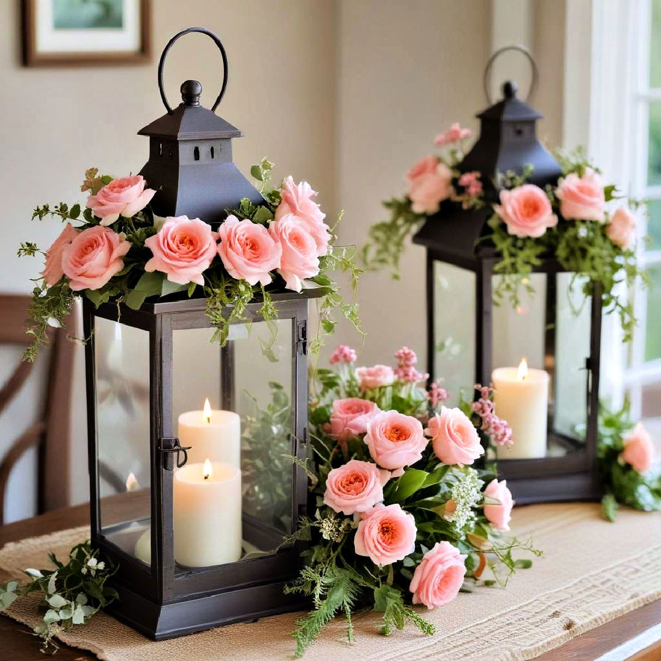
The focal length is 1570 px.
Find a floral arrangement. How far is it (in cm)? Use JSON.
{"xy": [188, 254], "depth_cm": 149.1}
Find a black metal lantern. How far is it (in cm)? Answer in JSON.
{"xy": [167, 379], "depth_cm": 153.7}
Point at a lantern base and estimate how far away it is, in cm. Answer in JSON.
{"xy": [203, 609], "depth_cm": 159.4}
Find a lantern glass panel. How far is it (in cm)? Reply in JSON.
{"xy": [256, 441], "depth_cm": 165.4}
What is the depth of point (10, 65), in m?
2.134
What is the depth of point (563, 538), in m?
1.867
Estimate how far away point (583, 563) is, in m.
1.791
